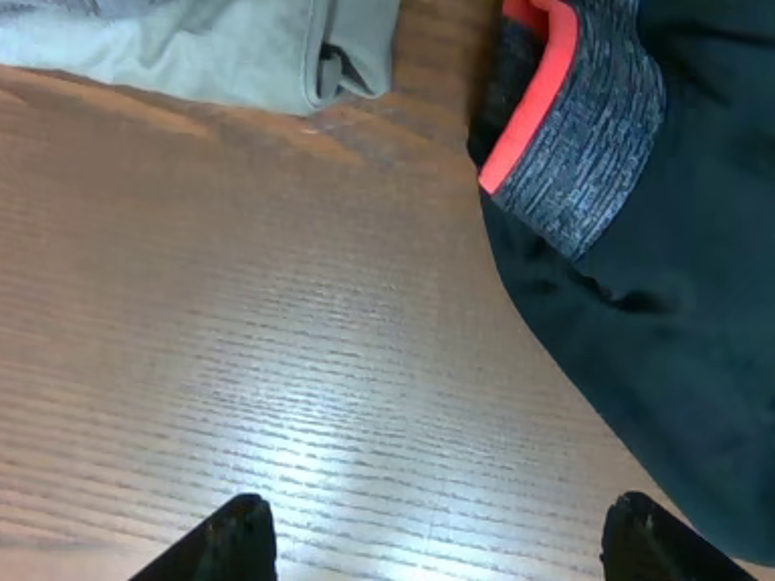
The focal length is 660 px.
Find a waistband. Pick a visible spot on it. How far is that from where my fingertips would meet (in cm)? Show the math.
Where the fingertips would meet: pixel (436, 527), depth ~ 9.5 cm
Waistband: pixel (580, 134), depth ~ 23.2 cm
Ahead = object depth - fingertip depth = 23.2 - 9.5 = 13.7 cm
Right of the fingertips ~ 5.0 cm
Down from the fingertips ~ -9.1 cm
Total distance = sqrt(ahead**2 + right**2 + down**2) = sqrt(13.7**2 + 5.0**2 + (-9.1)**2) = 17.2 cm
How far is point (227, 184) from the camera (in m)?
0.268
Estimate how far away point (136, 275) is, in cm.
27.1
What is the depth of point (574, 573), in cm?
30.4
